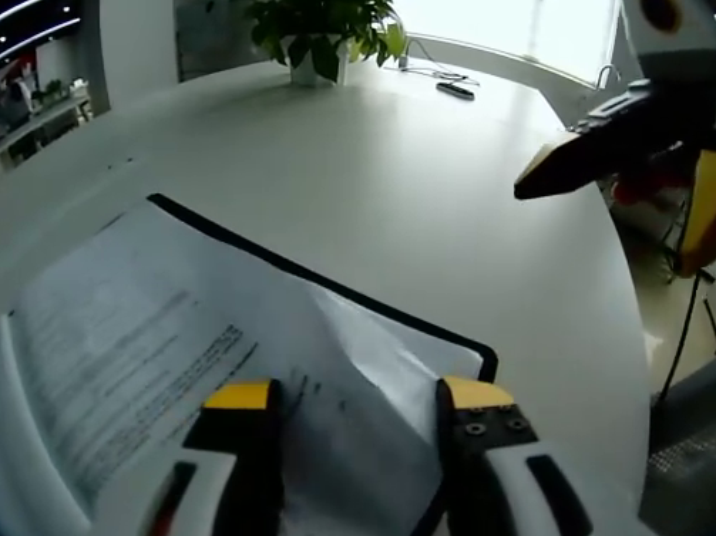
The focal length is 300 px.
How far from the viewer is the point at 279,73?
739 millimetres

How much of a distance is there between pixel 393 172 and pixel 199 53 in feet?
10.840

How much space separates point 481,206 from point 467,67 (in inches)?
78.32

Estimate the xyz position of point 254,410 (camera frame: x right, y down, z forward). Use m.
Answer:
(-0.034, 0.047, 0.086)

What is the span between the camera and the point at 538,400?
5.03 inches

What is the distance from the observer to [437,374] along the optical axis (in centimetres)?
13.0

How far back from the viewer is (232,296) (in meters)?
0.158

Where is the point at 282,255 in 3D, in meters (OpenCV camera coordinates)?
(-0.050, -0.008, 0.196)

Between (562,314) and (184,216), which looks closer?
(562,314)

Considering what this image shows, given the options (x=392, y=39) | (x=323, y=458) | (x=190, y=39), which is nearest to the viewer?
(x=323, y=458)

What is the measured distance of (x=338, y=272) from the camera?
18.8 centimetres

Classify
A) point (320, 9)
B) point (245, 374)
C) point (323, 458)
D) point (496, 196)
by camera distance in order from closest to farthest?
point (323, 458) → point (245, 374) → point (496, 196) → point (320, 9)

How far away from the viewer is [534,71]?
1.422 m

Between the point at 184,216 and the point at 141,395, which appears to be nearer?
the point at 141,395

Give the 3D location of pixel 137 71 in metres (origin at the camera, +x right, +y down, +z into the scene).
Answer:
(-1.864, -1.588, 1.583)

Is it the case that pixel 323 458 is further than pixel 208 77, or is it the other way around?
pixel 208 77

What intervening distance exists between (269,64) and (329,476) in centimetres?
123.4

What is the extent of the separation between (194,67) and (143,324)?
3.512 metres

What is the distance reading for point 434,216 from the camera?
23.7 centimetres

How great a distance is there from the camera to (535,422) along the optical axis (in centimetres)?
11.9

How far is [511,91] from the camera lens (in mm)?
862

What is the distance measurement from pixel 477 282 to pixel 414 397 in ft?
0.326

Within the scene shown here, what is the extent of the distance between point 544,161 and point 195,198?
0.267m
